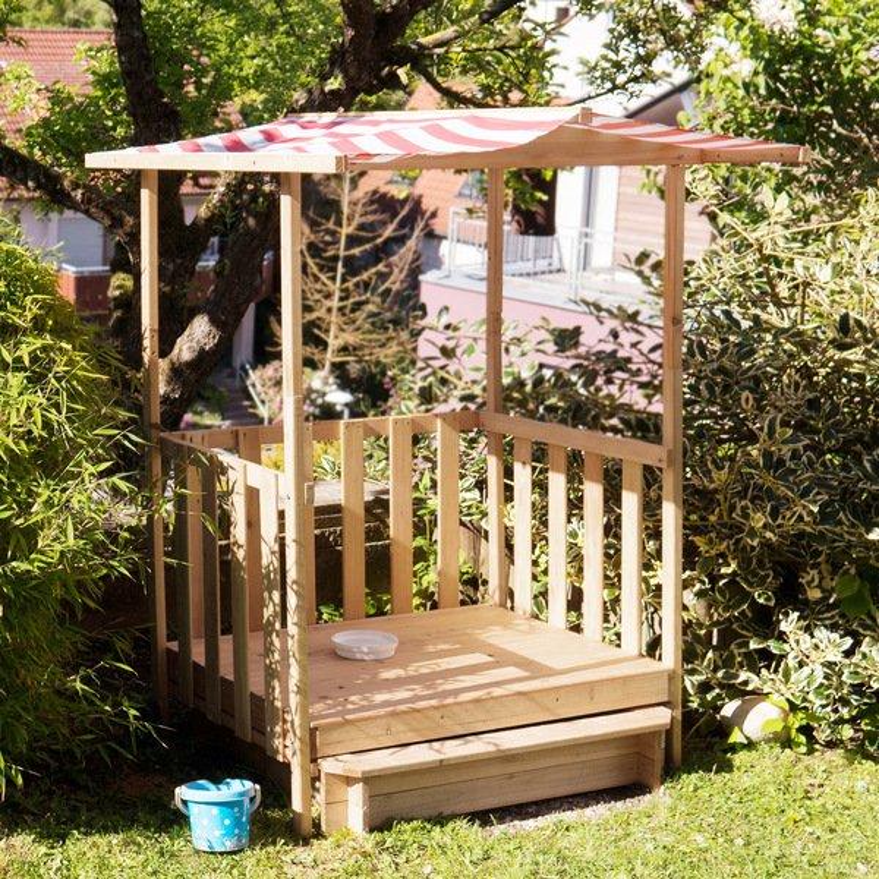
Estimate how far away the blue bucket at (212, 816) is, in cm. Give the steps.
Edges: (174, 801), (261, 801)
Physical size ≈ 26.1 cm
Apparent size = 261 − 174 = 87 px
Focal length ≈ 1560 px
Distance = focal length × physical size ÷ apparent size = 1560 × 26.1 ÷ 87 = 468.0 cm
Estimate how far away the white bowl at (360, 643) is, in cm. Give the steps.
Edges: (331, 645), (398, 645)
Physical size ≈ 23.8 cm
Apparent size = 398 − 331 = 67 px
Distance = focal length × physical size ÷ apparent size = 1560 × 23.8 ÷ 67 = 554.1 cm
